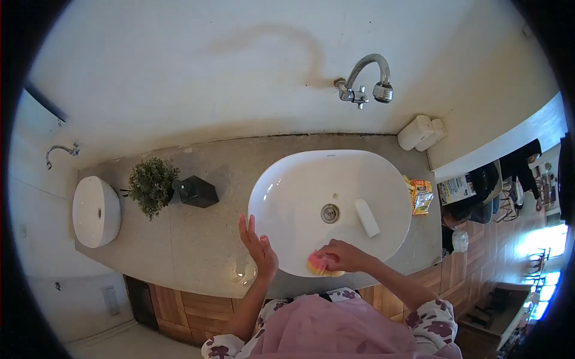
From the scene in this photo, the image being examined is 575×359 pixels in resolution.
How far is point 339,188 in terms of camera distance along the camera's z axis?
59.2 cm

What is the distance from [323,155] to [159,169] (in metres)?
0.508

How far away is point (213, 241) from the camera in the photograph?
1.953ft

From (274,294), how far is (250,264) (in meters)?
0.144

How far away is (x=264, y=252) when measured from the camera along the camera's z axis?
0.410 metres

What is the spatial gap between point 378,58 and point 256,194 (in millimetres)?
428

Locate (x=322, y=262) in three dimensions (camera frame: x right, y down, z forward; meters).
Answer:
(0.084, 0.219, 0.444)

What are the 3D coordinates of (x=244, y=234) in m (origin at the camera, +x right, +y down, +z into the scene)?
(-0.113, 0.136, 0.429)

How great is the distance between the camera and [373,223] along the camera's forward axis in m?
0.526

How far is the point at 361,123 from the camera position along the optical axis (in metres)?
0.611

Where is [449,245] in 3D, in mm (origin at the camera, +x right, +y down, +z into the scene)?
(1417, 593, 1100)

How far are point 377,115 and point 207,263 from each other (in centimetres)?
81.6

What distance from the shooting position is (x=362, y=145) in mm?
670

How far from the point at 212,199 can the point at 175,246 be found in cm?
27.0

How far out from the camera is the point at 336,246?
46.5cm

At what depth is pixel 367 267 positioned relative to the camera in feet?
1.300

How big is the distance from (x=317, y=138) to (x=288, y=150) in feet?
0.405

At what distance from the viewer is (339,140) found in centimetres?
68.3
